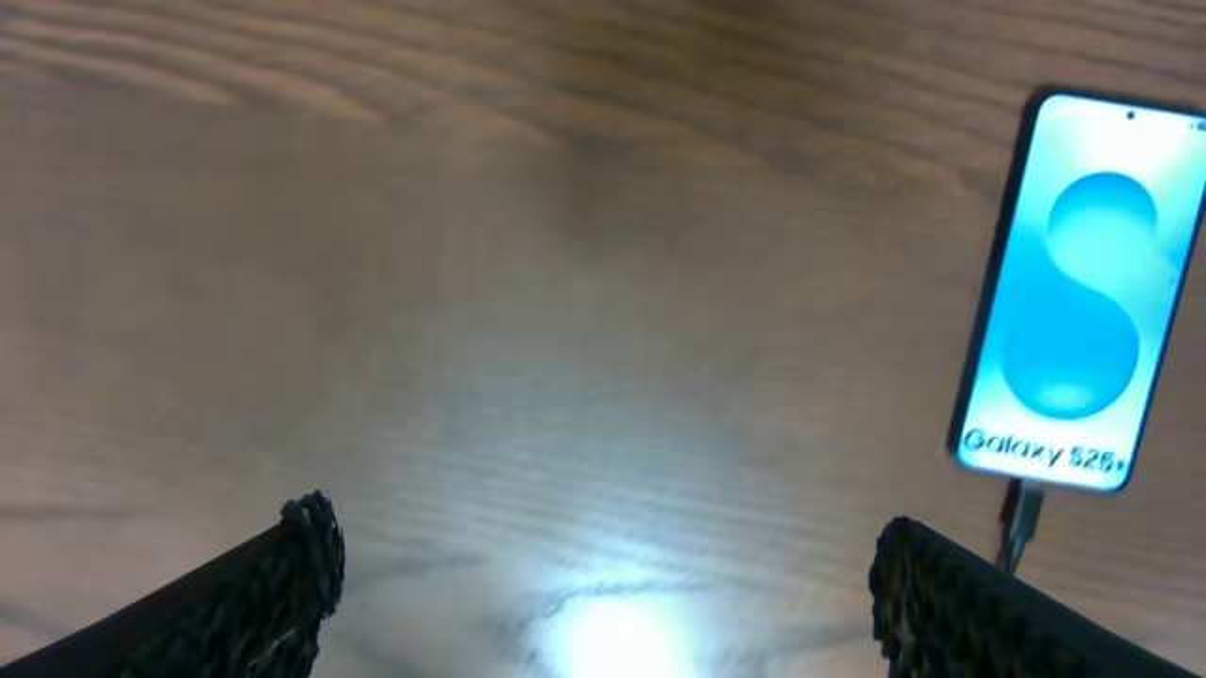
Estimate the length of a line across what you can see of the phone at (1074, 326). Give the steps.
Physical span ~ 15.6 cm
Endpoints: (1037, 479), (1129, 100)
Apparent span = sqrt((1129 - 1037)**2 + (479 - 100)**2) = 390 px
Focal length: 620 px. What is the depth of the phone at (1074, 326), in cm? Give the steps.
Distance from the camera = focal length * physical span / apparent span = 620 * 15.6 / 390 = 24.8 cm
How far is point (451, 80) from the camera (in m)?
0.249
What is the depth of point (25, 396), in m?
0.265
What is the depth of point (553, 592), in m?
0.272
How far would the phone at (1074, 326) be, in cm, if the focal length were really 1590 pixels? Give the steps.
Distance from the camera = focal length * physical span / apparent span = 1590 * 15.6 / 390 = 63.6 cm
